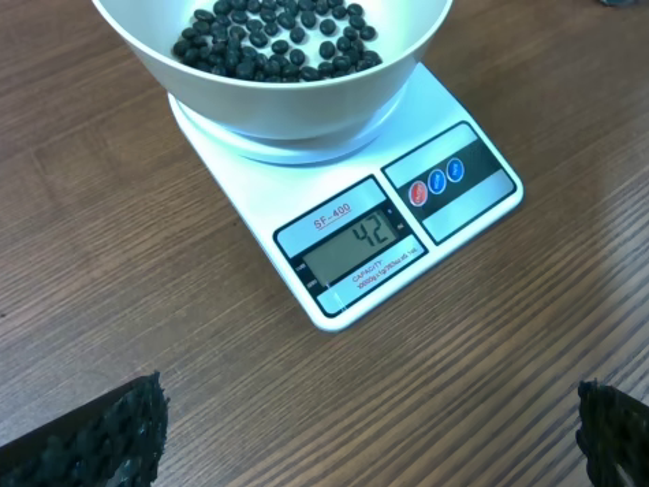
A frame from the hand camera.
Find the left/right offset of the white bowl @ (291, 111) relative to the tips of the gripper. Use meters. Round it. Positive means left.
+0.04

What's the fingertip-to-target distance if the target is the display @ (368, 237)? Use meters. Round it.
0.15

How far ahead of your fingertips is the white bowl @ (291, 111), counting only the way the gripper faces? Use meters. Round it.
0.12

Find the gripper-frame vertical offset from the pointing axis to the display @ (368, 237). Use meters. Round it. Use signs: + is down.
+0.03

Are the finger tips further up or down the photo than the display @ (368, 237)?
down

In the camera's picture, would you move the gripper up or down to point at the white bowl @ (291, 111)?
up

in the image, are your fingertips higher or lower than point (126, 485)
higher

